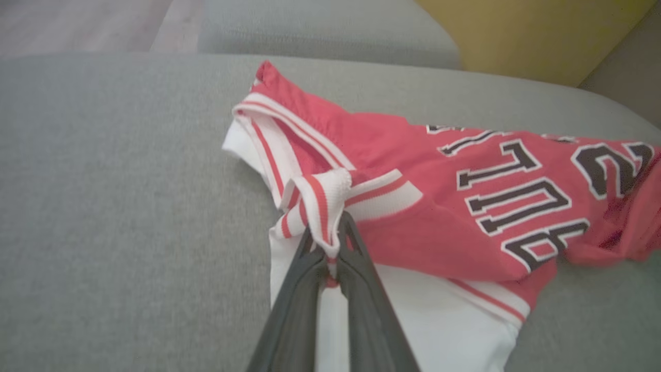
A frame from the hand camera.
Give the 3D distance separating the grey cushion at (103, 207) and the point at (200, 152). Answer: Approx. 66 millimeters
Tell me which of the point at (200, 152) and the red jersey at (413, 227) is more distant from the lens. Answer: The point at (200, 152)
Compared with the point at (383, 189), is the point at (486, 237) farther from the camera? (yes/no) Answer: Yes
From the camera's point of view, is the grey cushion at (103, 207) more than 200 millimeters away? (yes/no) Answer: No
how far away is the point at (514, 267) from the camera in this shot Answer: Approx. 135 millimeters
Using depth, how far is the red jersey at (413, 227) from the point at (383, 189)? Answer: Approx. 25 millimeters
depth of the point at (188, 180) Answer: Approx. 163 millimeters
